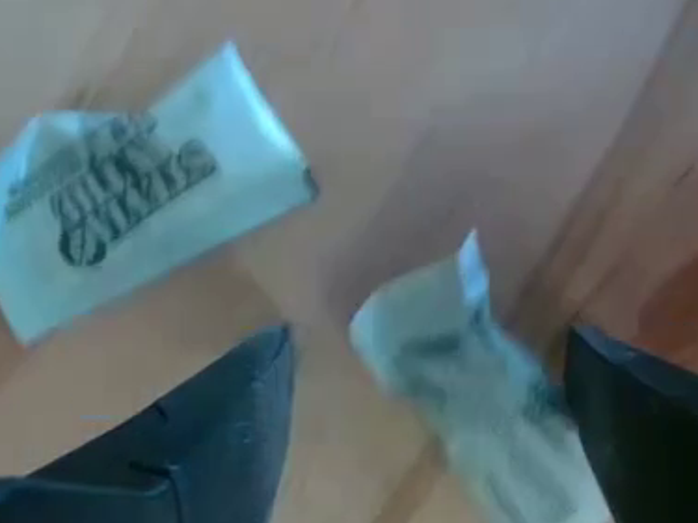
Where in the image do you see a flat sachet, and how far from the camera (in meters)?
(118, 188), 0.102 meters

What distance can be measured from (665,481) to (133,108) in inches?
3.88

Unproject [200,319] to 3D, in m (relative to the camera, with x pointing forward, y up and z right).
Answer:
(0.109, -0.010, -0.026)

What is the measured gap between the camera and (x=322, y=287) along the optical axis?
108 millimetres

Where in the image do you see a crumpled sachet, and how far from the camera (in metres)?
[475,395], 0.105 metres

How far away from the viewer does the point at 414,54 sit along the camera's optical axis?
4.01 inches

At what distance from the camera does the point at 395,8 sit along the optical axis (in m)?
0.101

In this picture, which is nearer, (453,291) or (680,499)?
(680,499)

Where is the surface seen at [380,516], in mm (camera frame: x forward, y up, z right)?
(113, -47, 6)

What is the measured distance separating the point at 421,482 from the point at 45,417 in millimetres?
70

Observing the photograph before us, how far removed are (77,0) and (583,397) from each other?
0.107m

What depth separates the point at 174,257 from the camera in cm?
10.0

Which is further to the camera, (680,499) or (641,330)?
(641,330)

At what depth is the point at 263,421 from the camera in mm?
87

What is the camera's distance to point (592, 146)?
0.103m

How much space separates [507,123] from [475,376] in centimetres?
4.4

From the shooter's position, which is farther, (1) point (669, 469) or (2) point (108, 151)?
(2) point (108, 151)

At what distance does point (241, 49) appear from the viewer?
103 mm

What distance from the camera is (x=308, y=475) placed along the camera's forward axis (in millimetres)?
112
